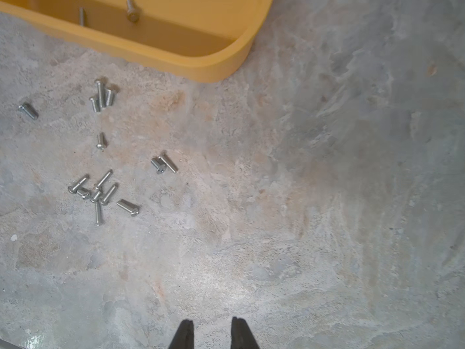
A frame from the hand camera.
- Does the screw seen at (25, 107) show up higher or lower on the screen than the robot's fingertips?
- Higher.
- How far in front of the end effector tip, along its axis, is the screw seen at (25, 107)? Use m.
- 0.186 metres.
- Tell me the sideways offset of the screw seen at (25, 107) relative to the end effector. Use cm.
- Left by 19.8 centimetres.
